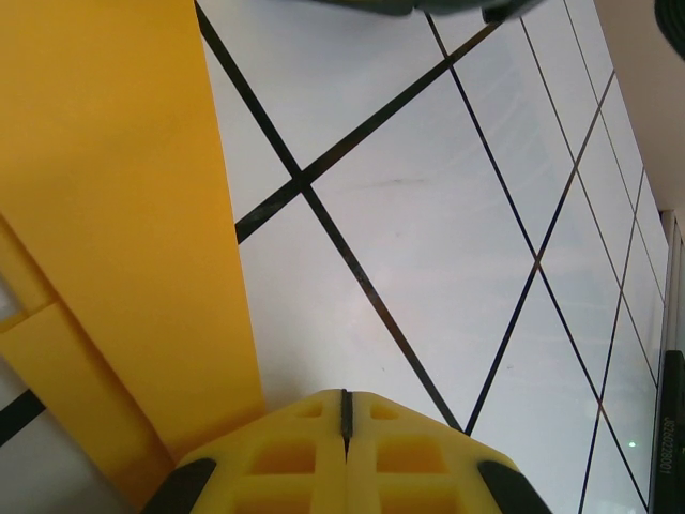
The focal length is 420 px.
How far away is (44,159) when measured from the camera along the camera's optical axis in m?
0.06

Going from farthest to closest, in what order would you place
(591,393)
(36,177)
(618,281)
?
(618,281) > (591,393) > (36,177)

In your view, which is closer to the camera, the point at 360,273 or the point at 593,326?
the point at 360,273

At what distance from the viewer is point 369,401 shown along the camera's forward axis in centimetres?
8.4

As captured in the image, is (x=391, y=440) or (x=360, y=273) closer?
(x=391, y=440)

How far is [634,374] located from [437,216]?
24.1 centimetres

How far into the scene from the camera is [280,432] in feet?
0.23

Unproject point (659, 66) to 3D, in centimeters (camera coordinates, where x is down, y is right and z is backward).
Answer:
(-19.5, 32.3, -42.5)

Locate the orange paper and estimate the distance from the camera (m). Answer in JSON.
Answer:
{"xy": [118, 214], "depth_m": 0.069}

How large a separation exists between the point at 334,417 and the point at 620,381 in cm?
26.4

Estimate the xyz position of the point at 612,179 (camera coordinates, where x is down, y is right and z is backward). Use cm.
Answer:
(-6.1, 20.9, -32.2)

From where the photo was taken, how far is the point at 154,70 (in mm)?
76

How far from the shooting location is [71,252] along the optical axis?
2.56 inches

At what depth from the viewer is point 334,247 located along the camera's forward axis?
4.38 inches

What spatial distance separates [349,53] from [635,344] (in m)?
0.30

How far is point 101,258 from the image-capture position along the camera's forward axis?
0.07m

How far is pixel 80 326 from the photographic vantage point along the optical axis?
6.6 centimetres

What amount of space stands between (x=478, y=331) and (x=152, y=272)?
4.72 inches
